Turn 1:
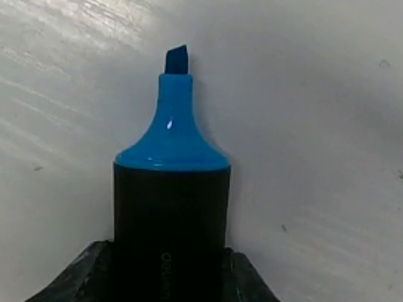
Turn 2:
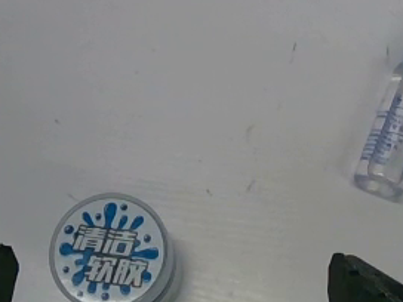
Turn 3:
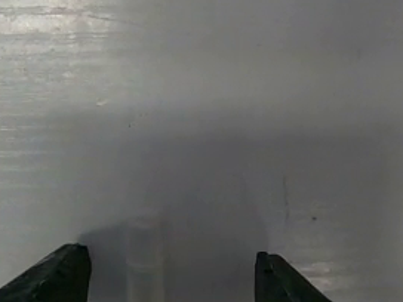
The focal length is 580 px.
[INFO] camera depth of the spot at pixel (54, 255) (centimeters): 13.7
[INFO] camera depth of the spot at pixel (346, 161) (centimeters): 15.1
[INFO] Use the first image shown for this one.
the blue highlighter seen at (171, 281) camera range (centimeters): 13.2
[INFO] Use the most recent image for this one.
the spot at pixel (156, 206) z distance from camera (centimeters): 15.0
